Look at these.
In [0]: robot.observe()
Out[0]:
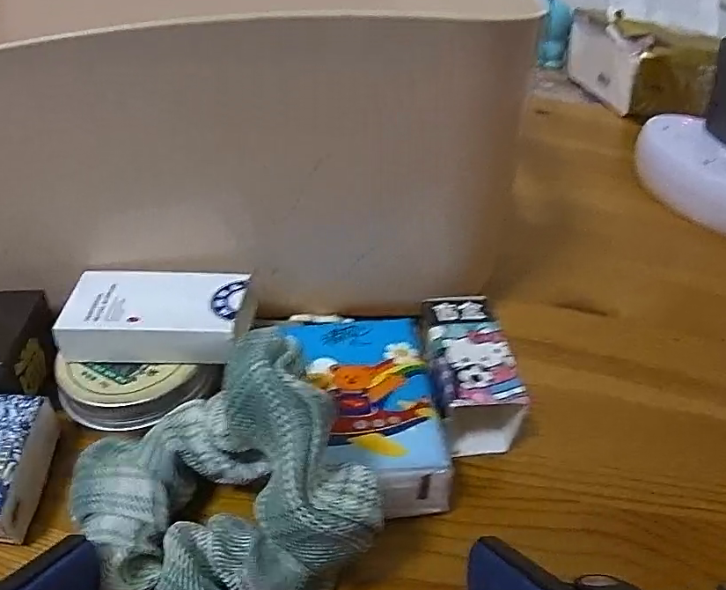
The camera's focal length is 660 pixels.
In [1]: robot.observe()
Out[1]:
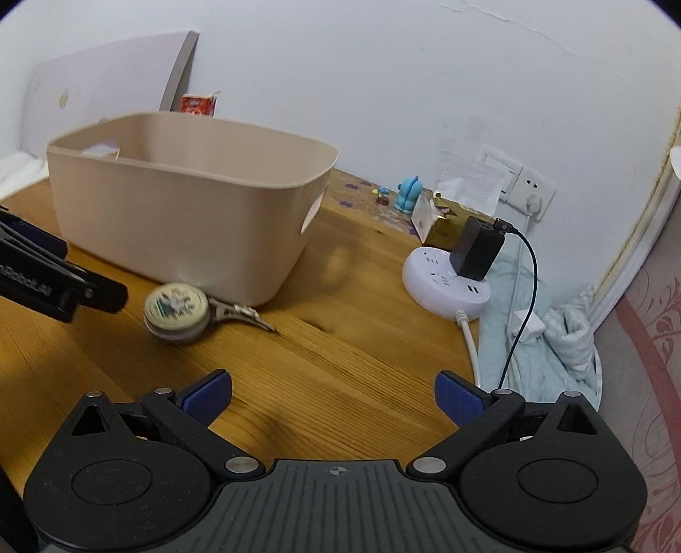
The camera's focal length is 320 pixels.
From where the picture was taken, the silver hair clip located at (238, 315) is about 25 cm away.
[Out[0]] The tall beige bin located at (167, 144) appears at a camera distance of 19 cm.
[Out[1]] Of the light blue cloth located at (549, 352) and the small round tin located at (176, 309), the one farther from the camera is the light blue cloth.
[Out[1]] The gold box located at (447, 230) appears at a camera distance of 46 cm.
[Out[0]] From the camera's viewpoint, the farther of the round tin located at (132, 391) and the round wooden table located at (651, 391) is the round wooden table.
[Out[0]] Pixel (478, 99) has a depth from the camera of 19 cm.
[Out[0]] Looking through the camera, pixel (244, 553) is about 14 cm away.
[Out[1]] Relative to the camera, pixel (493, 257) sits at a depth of 34 cm.
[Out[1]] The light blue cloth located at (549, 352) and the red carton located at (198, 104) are 75 cm apart.
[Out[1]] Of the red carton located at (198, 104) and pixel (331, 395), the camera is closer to pixel (331, 395).
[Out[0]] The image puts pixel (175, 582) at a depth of 13 cm.
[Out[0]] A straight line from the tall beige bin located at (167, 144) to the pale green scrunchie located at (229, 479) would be 10 cm long.
